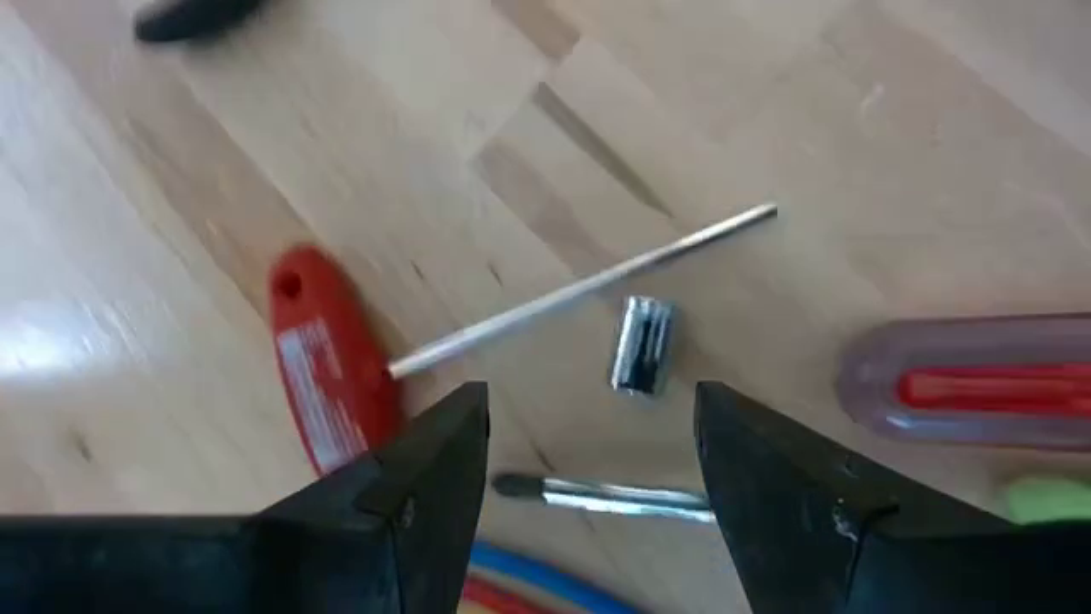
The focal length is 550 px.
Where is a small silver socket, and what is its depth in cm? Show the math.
Pixel: (643, 347)
Edges: (633, 392), (652, 299)
Size in the image = √((652 − 633)² + (392 − 299)²) = 95 px
Actual size ≈ 2.1 cm
Depth = focal length × actual size / size in the image = 550 × 2.1 / 95 = 12.2 cm
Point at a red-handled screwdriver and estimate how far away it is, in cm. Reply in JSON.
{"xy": [972, 384], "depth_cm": 9.5}
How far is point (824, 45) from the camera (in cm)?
12.1
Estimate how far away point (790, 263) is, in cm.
12.3
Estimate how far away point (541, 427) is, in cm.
13.8
